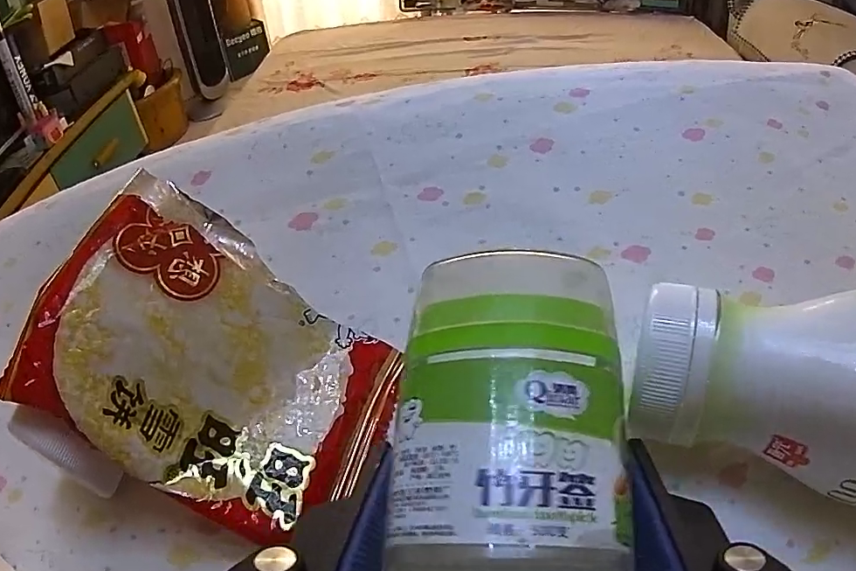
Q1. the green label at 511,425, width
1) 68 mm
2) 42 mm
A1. 2

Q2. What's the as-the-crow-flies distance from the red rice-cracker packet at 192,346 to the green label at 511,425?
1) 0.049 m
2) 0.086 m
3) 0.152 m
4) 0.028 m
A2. 2

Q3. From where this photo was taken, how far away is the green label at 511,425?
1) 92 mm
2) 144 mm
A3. 1

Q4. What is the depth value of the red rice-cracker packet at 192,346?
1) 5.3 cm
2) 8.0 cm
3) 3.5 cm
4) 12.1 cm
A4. 4

